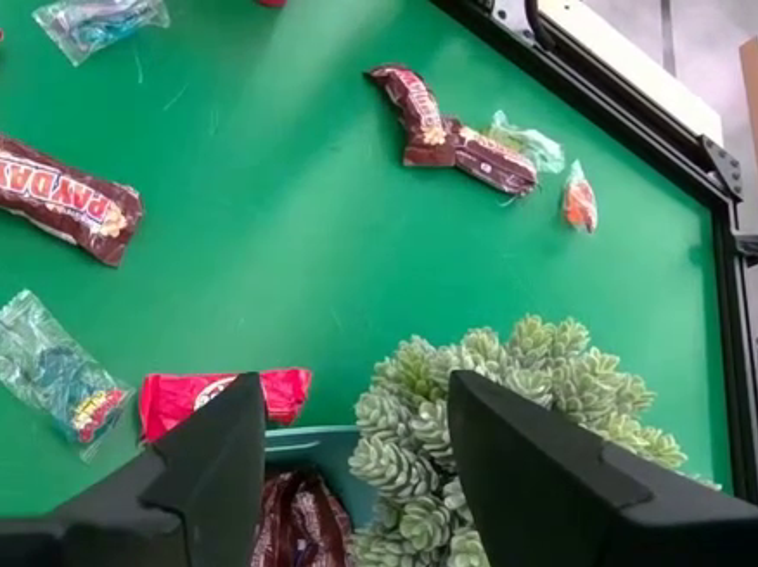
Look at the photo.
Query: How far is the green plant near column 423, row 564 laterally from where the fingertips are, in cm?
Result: 3.5 cm right
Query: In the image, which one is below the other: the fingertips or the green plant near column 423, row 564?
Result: the green plant near column 423, row 564
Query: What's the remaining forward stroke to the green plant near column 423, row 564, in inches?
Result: around 2.6 in
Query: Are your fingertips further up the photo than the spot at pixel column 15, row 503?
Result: yes
